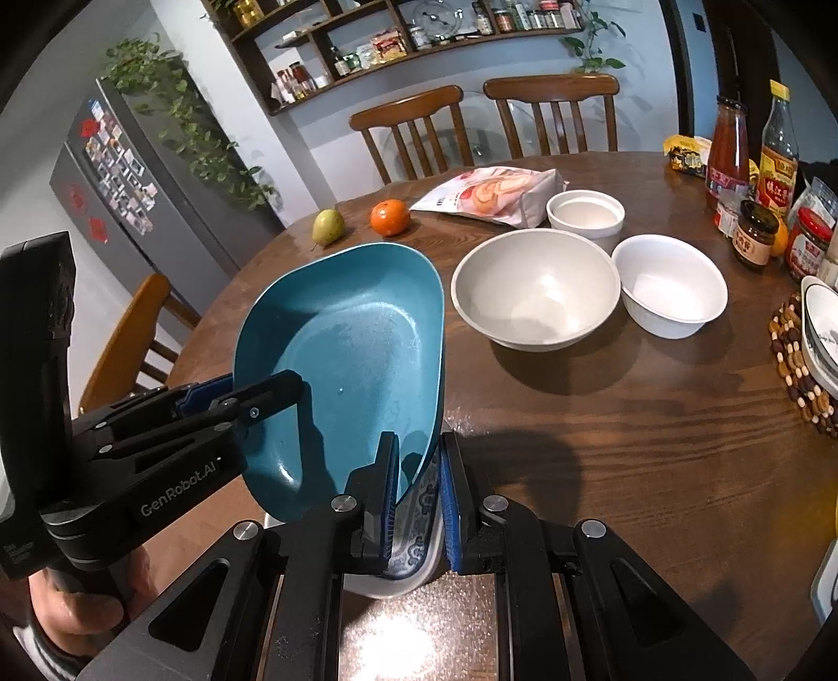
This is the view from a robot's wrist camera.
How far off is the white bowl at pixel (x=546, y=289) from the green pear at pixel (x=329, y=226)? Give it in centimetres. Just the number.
37.7

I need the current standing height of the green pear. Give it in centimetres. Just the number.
5.2

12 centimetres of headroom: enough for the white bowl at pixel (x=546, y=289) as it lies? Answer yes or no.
Yes

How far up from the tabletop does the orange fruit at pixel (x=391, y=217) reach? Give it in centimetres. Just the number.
4.9

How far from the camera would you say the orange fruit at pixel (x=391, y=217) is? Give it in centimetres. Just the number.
44.0

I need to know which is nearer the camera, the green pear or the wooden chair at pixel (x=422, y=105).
green pear

